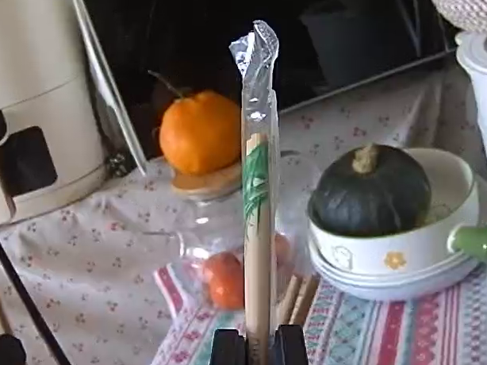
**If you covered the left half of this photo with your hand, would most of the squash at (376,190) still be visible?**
yes

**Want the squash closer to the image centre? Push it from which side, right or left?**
right

